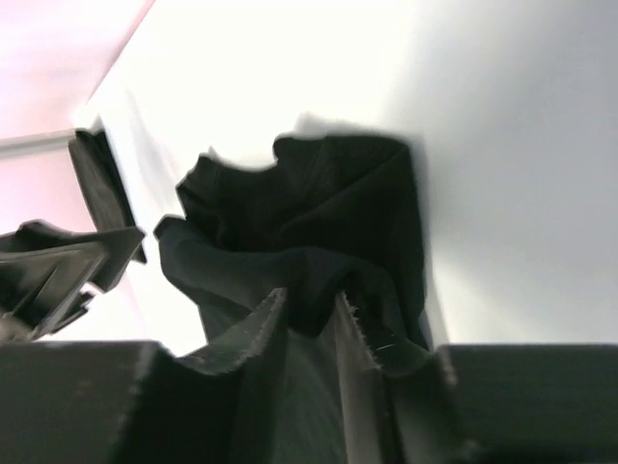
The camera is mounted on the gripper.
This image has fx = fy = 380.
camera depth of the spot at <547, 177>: 4.7 in.
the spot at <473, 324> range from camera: 6.3 in.
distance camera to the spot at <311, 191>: 8.0 in.
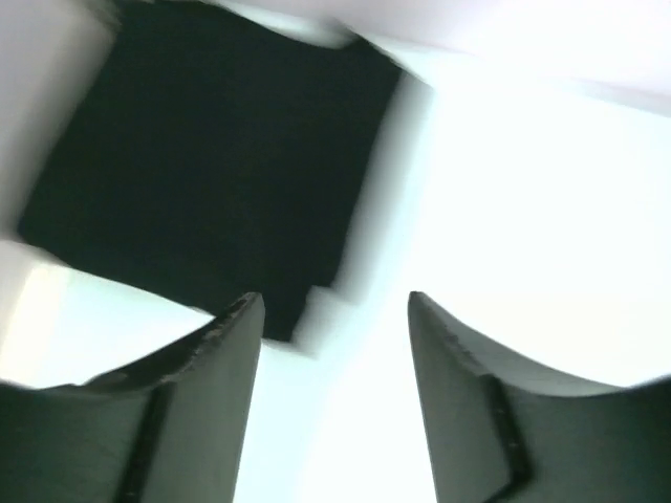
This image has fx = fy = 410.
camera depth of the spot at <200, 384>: 3.3 in.
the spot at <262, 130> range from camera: 12.9 in.
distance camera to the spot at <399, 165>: 12.9 in.
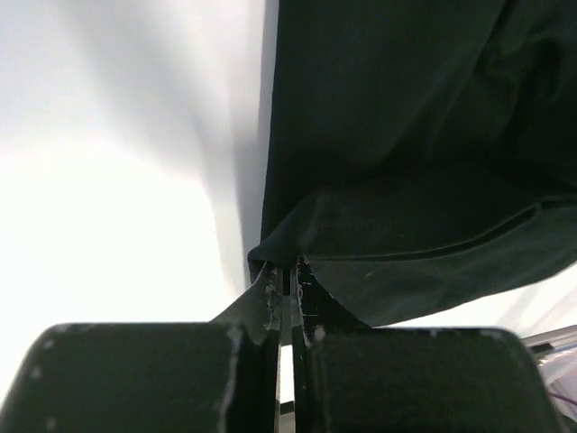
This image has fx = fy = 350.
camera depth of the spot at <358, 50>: 5.1 in.
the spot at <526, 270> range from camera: 11.2 in.
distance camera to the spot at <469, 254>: 9.2 in.
